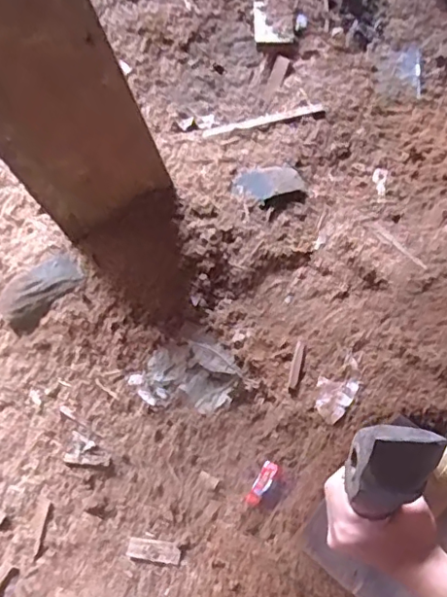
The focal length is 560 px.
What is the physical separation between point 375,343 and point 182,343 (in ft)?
0.765

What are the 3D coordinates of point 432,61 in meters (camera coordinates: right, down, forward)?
(0.314, -0.333, 0.860)

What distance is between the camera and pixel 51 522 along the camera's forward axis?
2.203 ft

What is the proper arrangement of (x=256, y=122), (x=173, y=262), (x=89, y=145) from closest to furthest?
(x=89, y=145) < (x=173, y=262) < (x=256, y=122)

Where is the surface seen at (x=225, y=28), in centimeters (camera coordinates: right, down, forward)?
(2.1, -38.6, 96.2)

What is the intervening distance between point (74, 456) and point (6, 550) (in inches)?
5.23

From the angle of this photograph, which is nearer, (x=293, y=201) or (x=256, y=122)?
(x=293, y=201)

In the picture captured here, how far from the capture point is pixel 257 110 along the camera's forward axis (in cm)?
88.2

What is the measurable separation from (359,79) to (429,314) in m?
0.380

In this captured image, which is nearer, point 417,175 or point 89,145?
point 89,145

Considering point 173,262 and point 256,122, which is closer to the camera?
point 173,262

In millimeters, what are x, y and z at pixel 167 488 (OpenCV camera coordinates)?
(-62, 225, 644)

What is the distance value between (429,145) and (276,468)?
0.479m

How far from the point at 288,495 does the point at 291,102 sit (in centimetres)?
54.6

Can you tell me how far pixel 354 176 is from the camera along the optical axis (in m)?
0.781

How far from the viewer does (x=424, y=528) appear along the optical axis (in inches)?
14.35

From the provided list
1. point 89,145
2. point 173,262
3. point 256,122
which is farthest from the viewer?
point 256,122

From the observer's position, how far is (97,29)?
1.807 ft

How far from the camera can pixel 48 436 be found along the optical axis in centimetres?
71.0

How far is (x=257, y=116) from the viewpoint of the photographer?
86.1cm

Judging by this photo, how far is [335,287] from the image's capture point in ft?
2.305

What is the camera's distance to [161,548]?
0.618 m

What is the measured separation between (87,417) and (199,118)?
454mm
